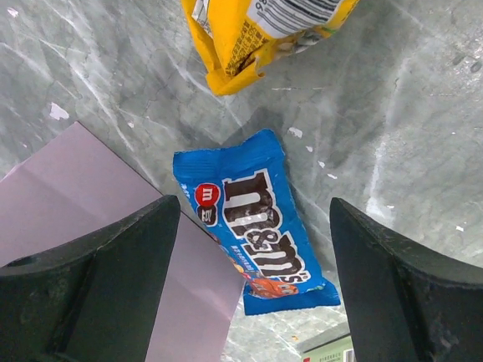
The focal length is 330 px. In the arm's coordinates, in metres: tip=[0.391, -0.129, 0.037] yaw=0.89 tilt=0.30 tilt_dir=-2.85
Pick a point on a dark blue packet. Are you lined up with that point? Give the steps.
Dark blue packet: at (236, 190)
Going straight down, the gripper lands at: (270, 200)
Offset right in the image: about -0.016 m
Offset up in the image: about 0.002 m
Image right, in the arm's axes = (cos(yaw), sin(yaw)) = (cos(0.89), sin(0.89)) = (0.629, 0.777)
Image up, in the arm's axes = (-sin(yaw), cos(yaw)) = (-0.777, 0.629)
Move = offset right * image right + offset up * image up = -0.016 * (0.629, 0.777) + 0.002 * (-0.777, 0.629) = (-0.012, -0.011) m
Target = tip + move = (0.391, -0.129) + (-0.012, -0.011) = (0.379, -0.140) m
Distance to move = sqrt((-0.012)^2 + (-0.011)^2) = 0.016 m
Lined up (within 0.02 m)? 0.016 < 0.02, so yes
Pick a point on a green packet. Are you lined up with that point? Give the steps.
Green packet: at (338, 349)
Going straight down, the gripper lands at: (270, 200)
Offset right in the image: about 0.054 m
Offset up in the image: about -0.181 m
Image right, in the arm's axes = (cos(yaw), sin(yaw)) = (cos(0.89), sin(0.89)) = (0.629, 0.777)
Image up, in the arm's axes = (-sin(yaw), cos(yaw)) = (-0.777, 0.629)
Move = offset right * image right + offset up * image up = 0.054 * (0.629, 0.777) + (-0.181) * (-0.777, 0.629) = (0.175, -0.072) m
Target = tip + move = (0.391, -0.129) + (0.175, -0.072) = (0.566, -0.201) m
Distance to move = sqrt(0.175^2 + (-0.072)^2) = 0.189 m
Lined up (within 0.02 m)? 0.189 >= 0.02, so no
